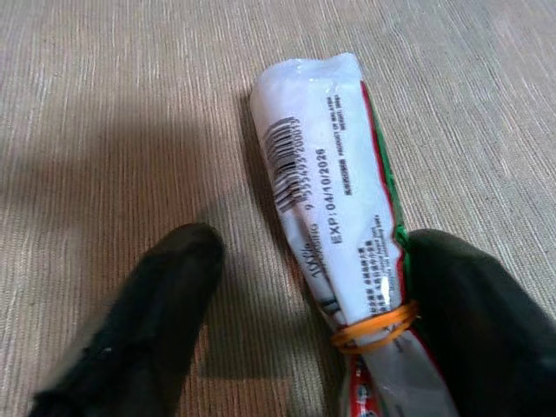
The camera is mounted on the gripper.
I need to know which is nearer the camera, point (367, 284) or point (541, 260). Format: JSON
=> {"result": "point (367, 284)"}
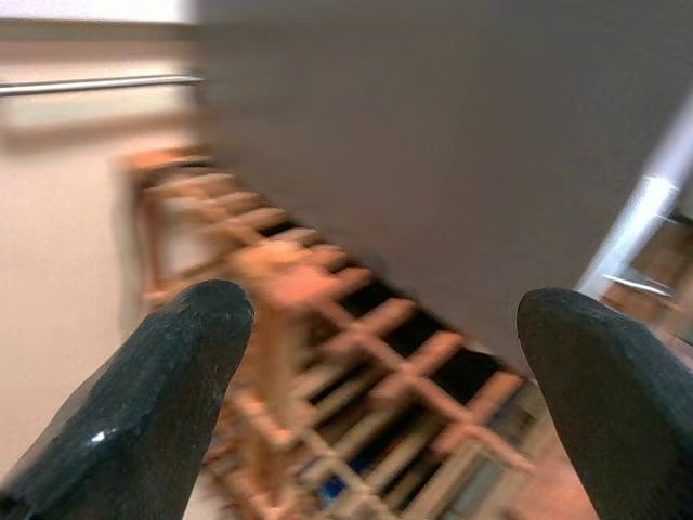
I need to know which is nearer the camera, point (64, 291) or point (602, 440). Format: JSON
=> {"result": "point (602, 440)"}
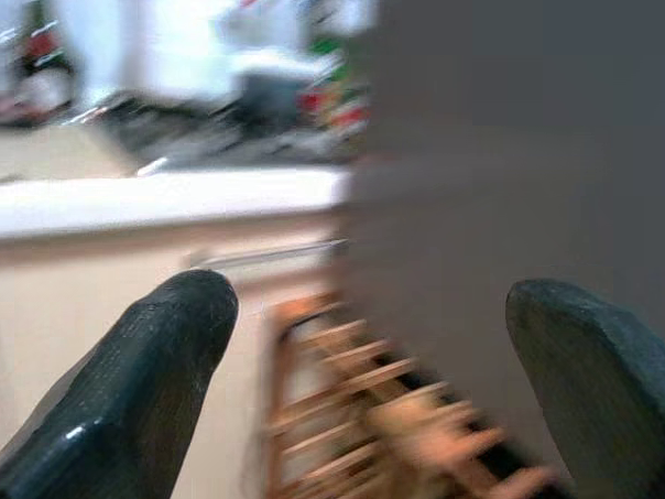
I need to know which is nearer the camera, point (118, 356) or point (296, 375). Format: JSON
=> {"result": "point (118, 356)"}
